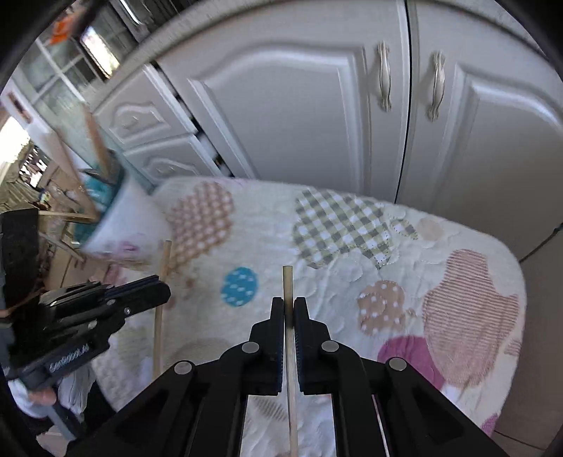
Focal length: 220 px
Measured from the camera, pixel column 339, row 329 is seven inches away.
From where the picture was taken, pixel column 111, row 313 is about four inches away.
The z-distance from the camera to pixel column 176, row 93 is thirteen inches.
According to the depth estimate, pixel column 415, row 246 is seven inches from the camera.
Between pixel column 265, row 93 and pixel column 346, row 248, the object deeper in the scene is pixel column 265, row 93.
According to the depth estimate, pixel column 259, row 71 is ten inches from the camera.
